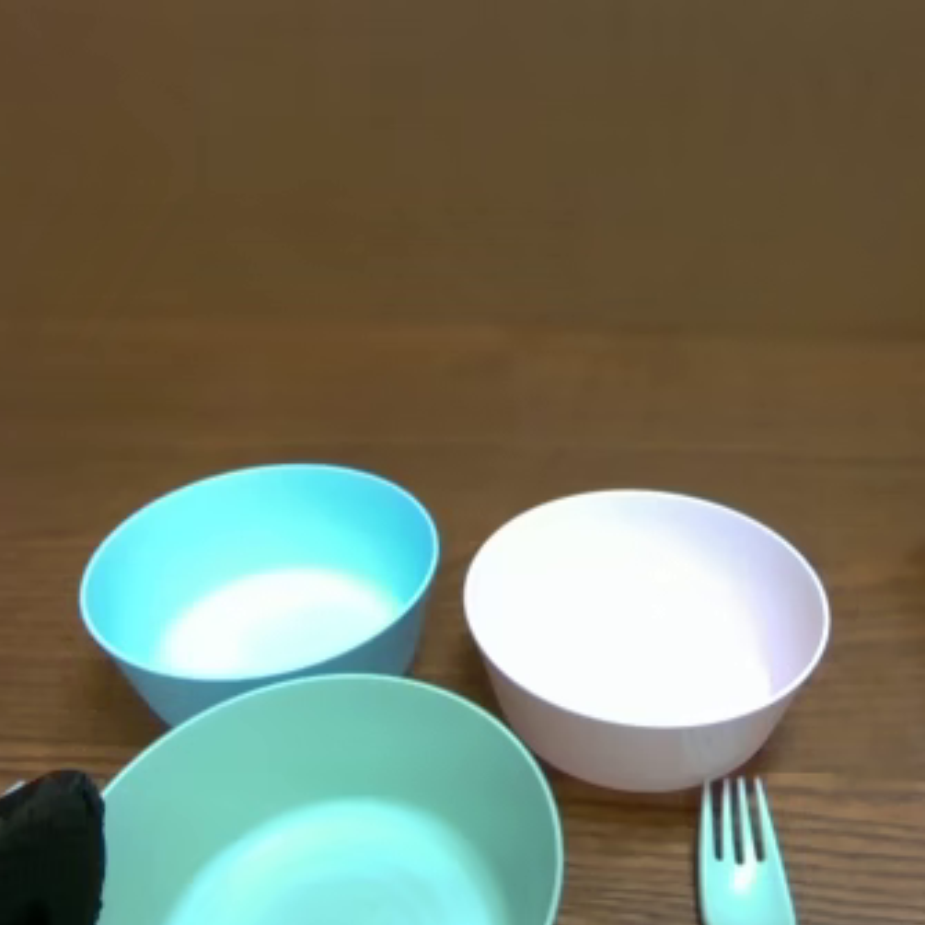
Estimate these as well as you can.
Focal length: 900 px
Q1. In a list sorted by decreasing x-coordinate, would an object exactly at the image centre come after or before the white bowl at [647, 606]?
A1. after

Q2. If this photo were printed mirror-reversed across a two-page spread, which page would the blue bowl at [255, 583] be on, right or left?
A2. right

